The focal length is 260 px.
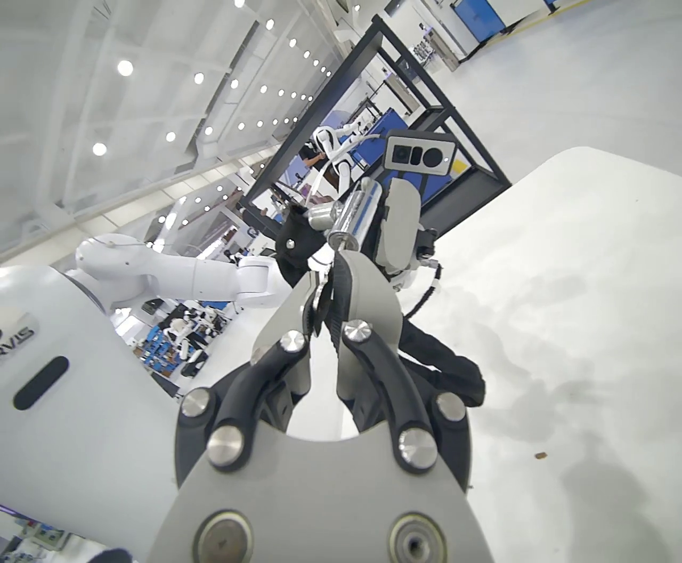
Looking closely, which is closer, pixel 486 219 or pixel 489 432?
pixel 489 432

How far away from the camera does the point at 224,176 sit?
585.1 cm

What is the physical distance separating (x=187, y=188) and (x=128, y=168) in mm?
1115

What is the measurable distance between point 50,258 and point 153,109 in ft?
8.94

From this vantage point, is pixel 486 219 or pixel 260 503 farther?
pixel 486 219

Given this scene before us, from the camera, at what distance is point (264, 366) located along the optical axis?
0.08 metres

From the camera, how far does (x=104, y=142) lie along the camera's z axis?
11.868 ft

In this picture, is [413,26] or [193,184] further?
[193,184]

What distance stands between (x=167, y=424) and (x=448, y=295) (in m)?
0.52

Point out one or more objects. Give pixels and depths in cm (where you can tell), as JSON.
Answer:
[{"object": "lock", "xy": [354, 216]}, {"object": "key", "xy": [321, 292]}, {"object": "table", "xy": [586, 267], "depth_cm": 30.0}]

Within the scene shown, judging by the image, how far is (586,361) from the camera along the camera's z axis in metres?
0.24

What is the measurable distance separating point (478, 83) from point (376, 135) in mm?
3010

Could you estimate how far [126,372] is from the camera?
361 millimetres

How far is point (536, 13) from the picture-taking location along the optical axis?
3206 mm

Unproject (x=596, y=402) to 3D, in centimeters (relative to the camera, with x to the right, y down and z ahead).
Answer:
(25.3, 12.9, 21.3)

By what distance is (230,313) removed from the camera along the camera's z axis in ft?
18.79

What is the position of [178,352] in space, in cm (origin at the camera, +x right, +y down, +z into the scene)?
(-293.1, 163.7, 478.1)

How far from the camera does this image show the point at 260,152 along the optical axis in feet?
20.75
